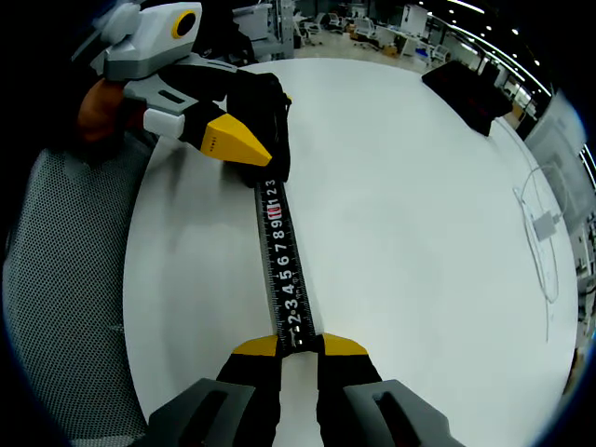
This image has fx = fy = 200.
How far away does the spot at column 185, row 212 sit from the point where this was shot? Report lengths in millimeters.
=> About 161 millimeters
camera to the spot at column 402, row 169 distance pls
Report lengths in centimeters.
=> About 17.6 centimeters
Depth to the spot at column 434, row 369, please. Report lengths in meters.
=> About 0.107 meters
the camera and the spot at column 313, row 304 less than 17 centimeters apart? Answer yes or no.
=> Yes
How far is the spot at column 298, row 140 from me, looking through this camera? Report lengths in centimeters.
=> About 18.9 centimeters
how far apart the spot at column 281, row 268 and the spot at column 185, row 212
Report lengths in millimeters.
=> About 111 millimeters
